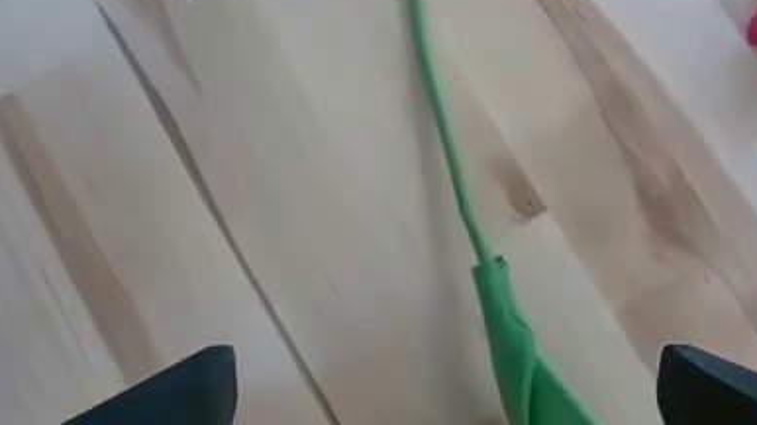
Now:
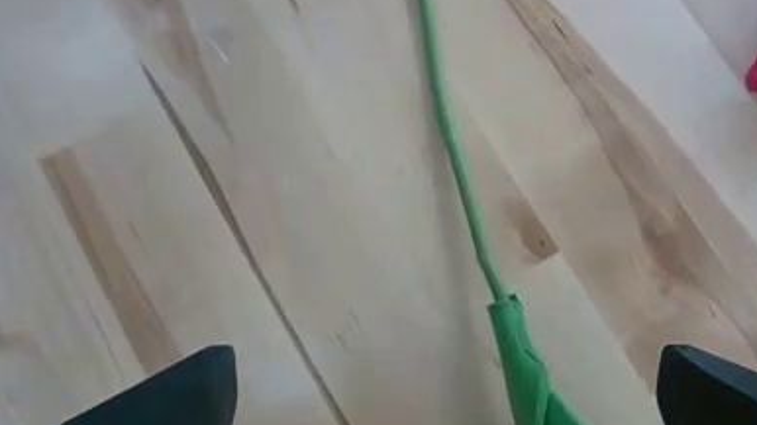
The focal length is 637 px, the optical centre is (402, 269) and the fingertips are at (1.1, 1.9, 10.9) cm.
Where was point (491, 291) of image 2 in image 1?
[475, 251]
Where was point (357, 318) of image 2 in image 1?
[332, 281]
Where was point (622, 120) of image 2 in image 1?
[617, 73]
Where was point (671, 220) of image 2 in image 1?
[666, 180]
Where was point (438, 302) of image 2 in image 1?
[419, 264]
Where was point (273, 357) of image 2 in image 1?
[241, 323]
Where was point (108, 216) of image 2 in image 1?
[60, 168]
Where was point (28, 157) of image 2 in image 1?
out of view
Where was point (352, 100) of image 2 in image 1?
[328, 46]
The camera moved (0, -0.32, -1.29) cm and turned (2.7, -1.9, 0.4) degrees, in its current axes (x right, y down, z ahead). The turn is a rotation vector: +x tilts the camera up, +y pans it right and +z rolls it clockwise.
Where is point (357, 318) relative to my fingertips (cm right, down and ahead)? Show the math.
Match in image 1: (332, 281)
Lens distortion: small
With the camera's turn undone = (332, 281) rotated by (-2.7, 1.9, -0.4) degrees = (353, 311)
Shift in y = 311 - 318 = -7 px, too small to triangulate
Estimated depth ≈ 20.0 cm
Right of the camera = (x - centre x) * depth / focal length = (357 - 402) * 20.0 / 637 = -1.4 cm
Down from the camera = (y - centre y) * depth / focal length = (318 - 269) * 20.0 / 637 = 1.5 cm
Offset = (right, down, depth) - fingertips = (-1.4, 1.5, 20.0) - (1.1, 1.9, 10.9) = (-2.5, -0.4, 9.1) cm
Is that point where the fingertips would close? no
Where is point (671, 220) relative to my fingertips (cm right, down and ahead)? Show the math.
Match in image 1: (666, 180)
Lens distortion: small
With the camera's turn undone = (666, 180) rotated by (-2.7, 1.9, -0.4) degrees = (689, 207)
Shift in x = 689 - 671 = 18 px
Pixels from centre = 689 - 402 = 287 px
Depth = (focal length * move right - pixels from centre * move ahead) / shift = (637 * 0 - 287 * (-1.29)) / 18 = (0 - (-370.23)) / 18 = 370.23 / 18 = 20.6 cm
Right of the camera = (x - centre x) * depth / focal length = (671 - 402) * 20.6 / 637 = 8.7 cm
Down from the camera = (y - centre y) * depth / focal length = (220 - 269) * 20.6 / 637 = -1.6 cm
Offset = (right, down, depth) - fingertips = (8.7, -1.6, 20.6) - (1.1, 1.9, 10.9) = (7.6, -3.5, 9.7) cm
Is that point where the fingertips would close? no
